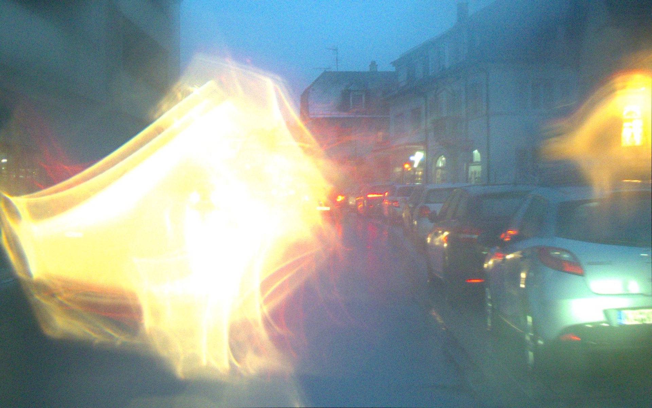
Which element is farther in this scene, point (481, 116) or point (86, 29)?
point (481, 116)

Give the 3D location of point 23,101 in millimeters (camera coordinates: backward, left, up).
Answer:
(-26496, 6842, 2224)

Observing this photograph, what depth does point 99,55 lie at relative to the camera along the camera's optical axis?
3149 cm

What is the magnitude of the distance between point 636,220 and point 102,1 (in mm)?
27146

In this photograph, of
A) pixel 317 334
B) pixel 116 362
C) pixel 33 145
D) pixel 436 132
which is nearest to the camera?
pixel 116 362

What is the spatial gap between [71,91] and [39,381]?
20.3 metres

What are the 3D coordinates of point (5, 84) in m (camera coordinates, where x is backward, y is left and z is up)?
(-23.76, 6.49, 2.34)

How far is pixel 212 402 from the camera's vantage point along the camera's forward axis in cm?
817

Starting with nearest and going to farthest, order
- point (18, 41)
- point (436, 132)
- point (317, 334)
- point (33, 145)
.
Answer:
point (317, 334), point (18, 41), point (33, 145), point (436, 132)

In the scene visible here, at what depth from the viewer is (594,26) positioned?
138 ft

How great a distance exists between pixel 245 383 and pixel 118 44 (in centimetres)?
2840

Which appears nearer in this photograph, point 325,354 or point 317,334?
point 325,354

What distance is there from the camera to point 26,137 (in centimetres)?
3013

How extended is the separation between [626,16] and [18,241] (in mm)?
18741

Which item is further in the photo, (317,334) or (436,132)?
(436,132)

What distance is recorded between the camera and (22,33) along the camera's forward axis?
963 inches

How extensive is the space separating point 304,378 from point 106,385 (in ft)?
5.01

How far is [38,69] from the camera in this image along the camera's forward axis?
25.7 meters

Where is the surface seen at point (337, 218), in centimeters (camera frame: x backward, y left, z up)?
(-4611, -53, -72)

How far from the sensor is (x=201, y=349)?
1089cm

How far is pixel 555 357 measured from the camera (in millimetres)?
8459

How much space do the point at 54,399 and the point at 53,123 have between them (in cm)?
2666

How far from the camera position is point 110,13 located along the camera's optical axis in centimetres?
3357
